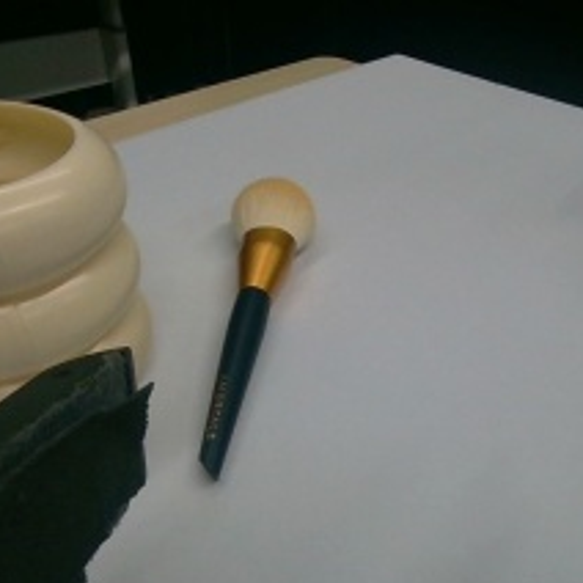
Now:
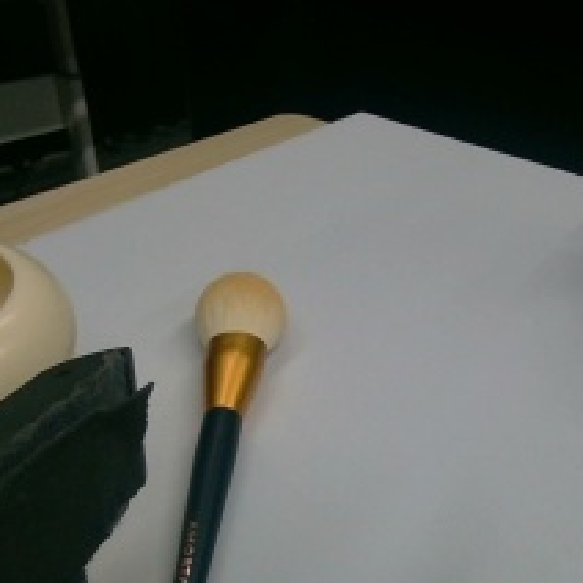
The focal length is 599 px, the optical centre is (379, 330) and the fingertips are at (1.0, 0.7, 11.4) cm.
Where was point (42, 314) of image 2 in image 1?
[98, 176]
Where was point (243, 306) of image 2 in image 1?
[275, 205]
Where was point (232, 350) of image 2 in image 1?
[265, 241]
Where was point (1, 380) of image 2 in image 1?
[65, 215]
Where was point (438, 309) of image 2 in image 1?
[462, 226]
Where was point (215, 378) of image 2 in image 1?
[249, 263]
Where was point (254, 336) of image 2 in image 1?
[285, 232]
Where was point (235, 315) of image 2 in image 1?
[268, 212]
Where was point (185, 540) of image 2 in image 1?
[217, 388]
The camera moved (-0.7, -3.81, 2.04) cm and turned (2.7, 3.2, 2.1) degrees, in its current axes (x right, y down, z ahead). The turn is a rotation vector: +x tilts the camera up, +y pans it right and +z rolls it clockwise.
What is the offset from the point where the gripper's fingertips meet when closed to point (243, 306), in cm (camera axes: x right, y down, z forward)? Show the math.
Match in image 1: (275, 205)
Lens distortion: small
Without the rotation = (275, 205) rotated by (-2.7, -3.2, -2.1) degrees = (237, 237)
Parallax in y = 237 - 306 = -69 px
Pixels from centre = 237 - 330 = -93 px
Depth = (focal length × move down - pixels from centre × move ahead) / parallax = (599 × (-3.81) - (-93) × 2.04) / (-69) = (-2282.19 - (-189.72)) / (-69) = -2092.47 / (-69) = 30.3 cm
Right of the camera = (x - centre x) × depth / focal length = (243 - 379) × 30.3 / 599 = -6.9 cm
Down from the camera = (y - centre y) × depth / focal length = (306 - 330) × 30.3 / 599 = -1.2 cm
Offset = (right, down, depth) - fingertips = (-6.9, -1.2, 30.3) - (1.0, 0.7, 11.4) = (-7.9, -1.9, 18.9) cm
Between the fingers? no
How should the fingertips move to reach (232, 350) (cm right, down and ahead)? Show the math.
Match in image 1: (265, 241)
Lens distortion: small
Without the rotation = (265, 241) rotated by (-2.7, -3.2, -2.1) degrees = (228, 274)
Parallax in y = 274 - 350 = -76 px
Pixels from centre = 274 - 330 = -56 px
Depth = (focal length × move down - pixels from centre × move ahead) / parallax = (599 × (-3.81) - (-56) × 2.04) / (-76) = (-2282.19 - (-114.24)) / (-76) = -2167.95 / (-76) = 28.5 cm
Right of the camera = (x - centre x) × depth / focal length = (232 - 379) × 28.5 / 599 = -7.0 cm
Down from the camera = (y - centre y) × depth / focal length = (350 - 330) × 28.5 / 599 = 1.0 cm
Offset = (right, down, depth) - fingertips = (-7.0, 1.0, 28.5) - (1.0, 0.7, 11.4) = (-8.0, 0.3, 17.1) cm
Between the fingers? no
